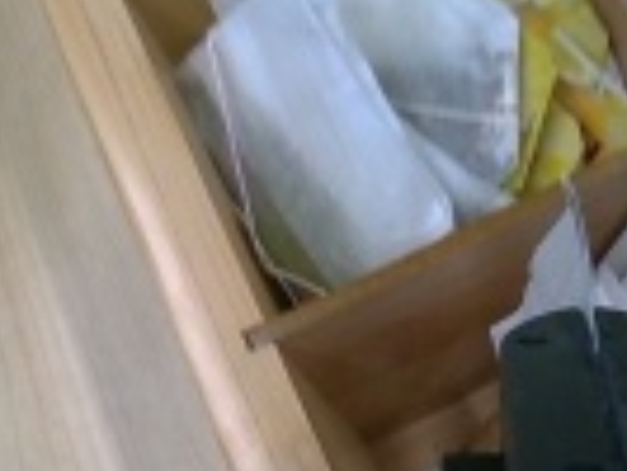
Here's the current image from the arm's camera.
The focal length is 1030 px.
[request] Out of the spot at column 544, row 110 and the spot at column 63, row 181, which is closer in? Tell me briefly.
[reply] That's the spot at column 544, row 110.
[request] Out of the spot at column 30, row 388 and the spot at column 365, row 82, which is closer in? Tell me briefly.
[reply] That's the spot at column 365, row 82.
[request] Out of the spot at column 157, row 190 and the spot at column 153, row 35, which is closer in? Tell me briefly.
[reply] That's the spot at column 157, row 190.
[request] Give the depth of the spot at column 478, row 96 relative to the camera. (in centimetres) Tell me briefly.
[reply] Roughly 16.3 centimetres.
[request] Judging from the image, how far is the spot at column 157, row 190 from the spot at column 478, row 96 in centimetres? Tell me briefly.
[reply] Approximately 5.1 centimetres.
